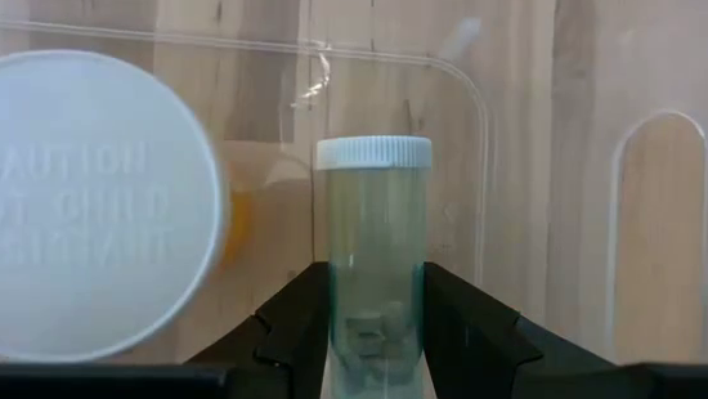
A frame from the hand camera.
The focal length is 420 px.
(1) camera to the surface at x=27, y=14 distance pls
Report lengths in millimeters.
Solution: 127 millimeters
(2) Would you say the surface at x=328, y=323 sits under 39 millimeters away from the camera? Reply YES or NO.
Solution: NO
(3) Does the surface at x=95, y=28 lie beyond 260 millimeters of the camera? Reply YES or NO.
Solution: NO
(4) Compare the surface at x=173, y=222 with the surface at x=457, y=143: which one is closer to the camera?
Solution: The surface at x=173, y=222
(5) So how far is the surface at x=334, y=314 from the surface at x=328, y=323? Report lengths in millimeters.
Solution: 4 millimeters
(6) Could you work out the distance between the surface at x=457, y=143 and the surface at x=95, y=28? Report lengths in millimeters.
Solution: 123 millimeters
